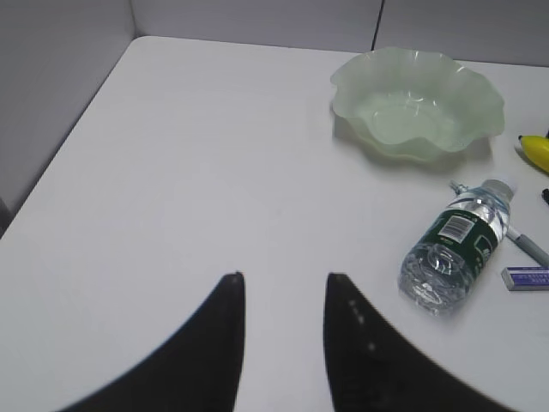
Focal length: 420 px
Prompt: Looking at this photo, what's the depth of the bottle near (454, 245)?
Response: 0.368m

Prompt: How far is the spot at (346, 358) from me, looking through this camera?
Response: 0.089m

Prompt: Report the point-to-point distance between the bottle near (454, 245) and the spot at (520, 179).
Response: 0.205m

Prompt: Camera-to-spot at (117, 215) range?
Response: 0.449m

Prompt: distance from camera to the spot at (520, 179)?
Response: 0.509m

